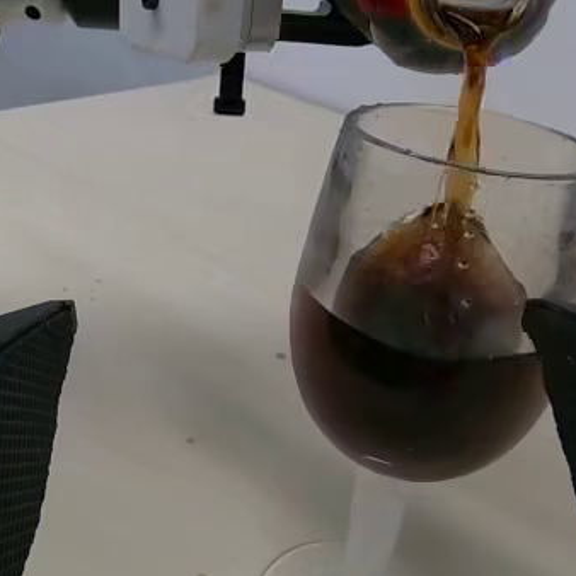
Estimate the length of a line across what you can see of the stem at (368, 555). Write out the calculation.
True span ~ 1.5 cm
Edges: (346, 550), (389, 560)
Span in pixels = sqrt((389 - 346)**2 + (560 - 550)**2) = 44 px
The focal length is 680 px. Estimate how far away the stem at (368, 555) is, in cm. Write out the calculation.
Distance = focal length * true span / span in pixels = 680 * 1.5 / 44 = 23.2 cm
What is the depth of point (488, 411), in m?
0.147
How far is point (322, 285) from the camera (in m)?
0.164
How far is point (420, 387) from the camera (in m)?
0.147
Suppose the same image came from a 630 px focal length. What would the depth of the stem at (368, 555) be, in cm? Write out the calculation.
Distance = focal length * true span / span in pixels = 630 * 1.5 / 44 = 21.5 cm
